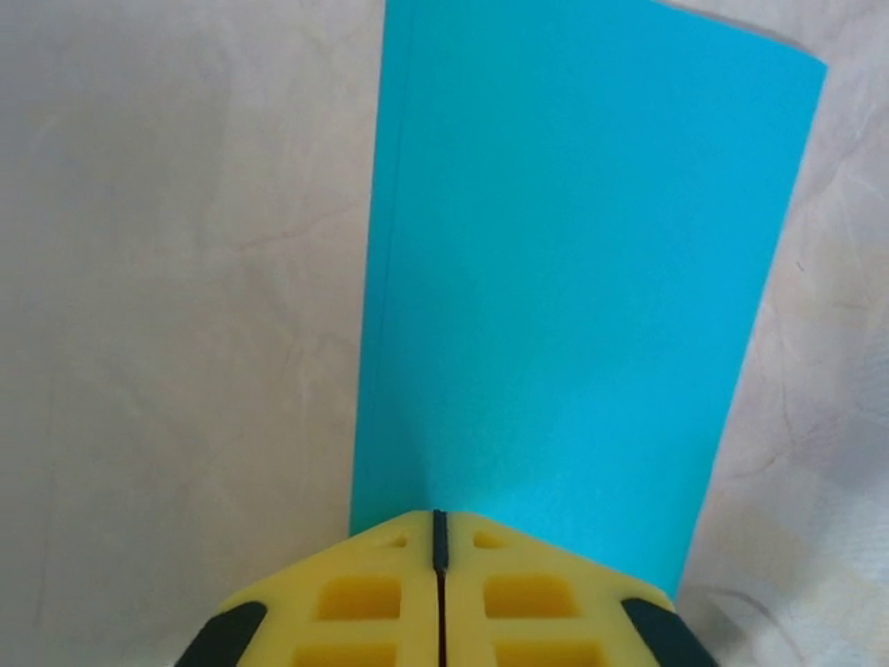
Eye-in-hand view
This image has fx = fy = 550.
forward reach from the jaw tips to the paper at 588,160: 26 millimetres
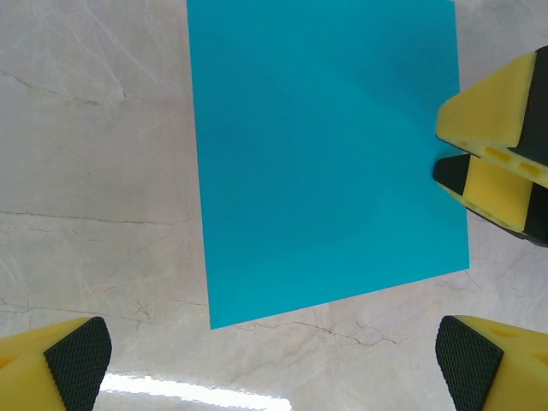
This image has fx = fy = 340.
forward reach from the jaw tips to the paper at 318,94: 128 millimetres
